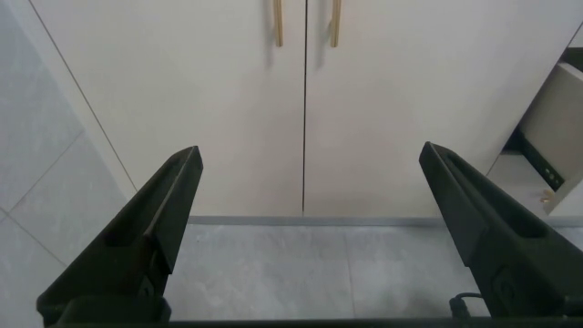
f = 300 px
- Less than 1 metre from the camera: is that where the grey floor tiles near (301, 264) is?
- Yes
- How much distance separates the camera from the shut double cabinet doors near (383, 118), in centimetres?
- About 53.4 centimetres from the camera.
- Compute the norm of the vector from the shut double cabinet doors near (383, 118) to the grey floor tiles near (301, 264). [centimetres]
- Straight line: 43.0 centimetres.
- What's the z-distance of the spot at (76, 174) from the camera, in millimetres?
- Somewhere near 549 millimetres.
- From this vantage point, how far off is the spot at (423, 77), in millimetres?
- Depth: 476 millimetres.
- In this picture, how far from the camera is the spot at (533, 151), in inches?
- It's roughly 20.5 inches from the lens.
